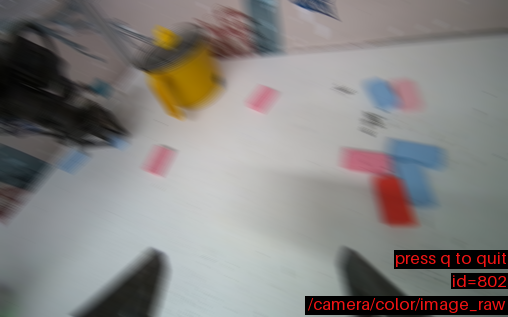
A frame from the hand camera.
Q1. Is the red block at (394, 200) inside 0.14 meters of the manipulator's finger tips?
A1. No.

